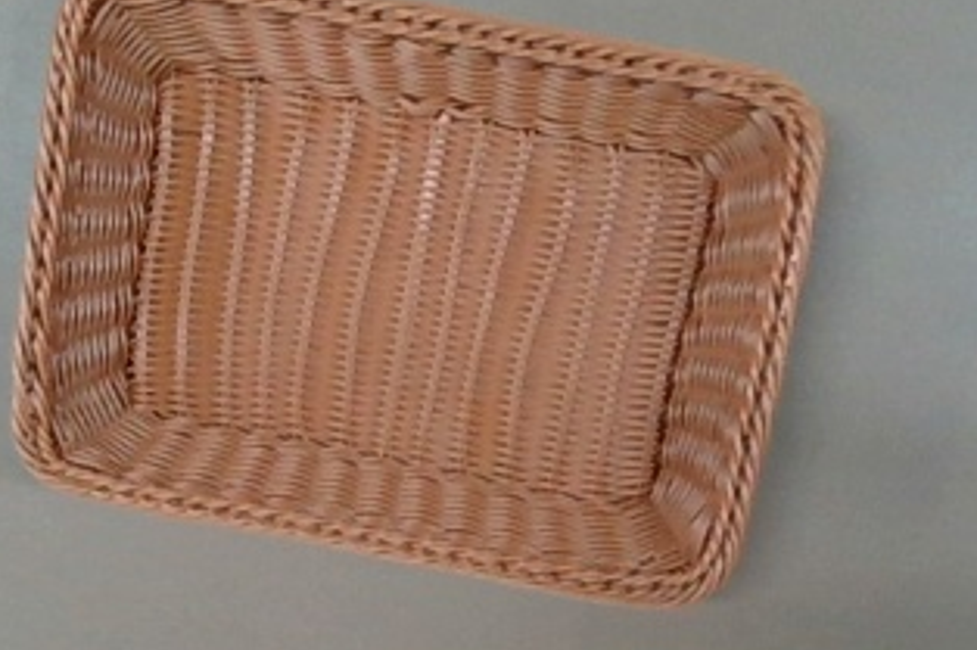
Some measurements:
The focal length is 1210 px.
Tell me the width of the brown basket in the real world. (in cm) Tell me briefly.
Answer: Close to 24 cm.
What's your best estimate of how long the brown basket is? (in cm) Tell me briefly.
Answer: around 34 cm
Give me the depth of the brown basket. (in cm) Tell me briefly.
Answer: Close to 60 cm.
